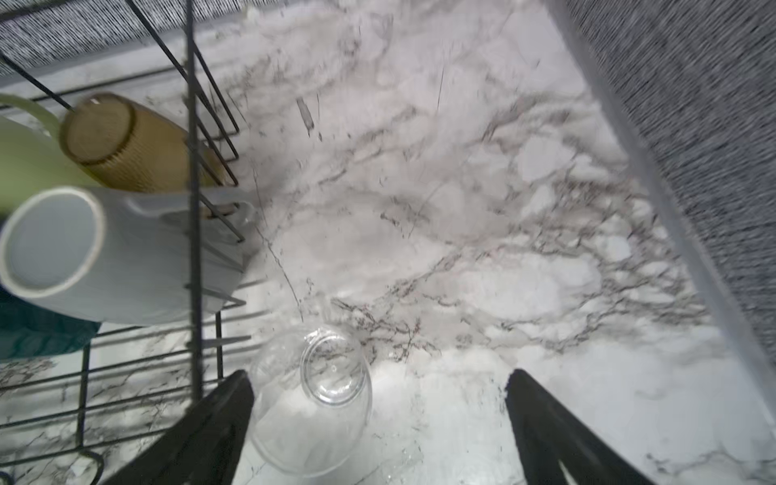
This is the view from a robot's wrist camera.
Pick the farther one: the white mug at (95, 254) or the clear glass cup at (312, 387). the clear glass cup
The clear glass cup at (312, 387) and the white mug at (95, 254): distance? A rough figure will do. 166 mm
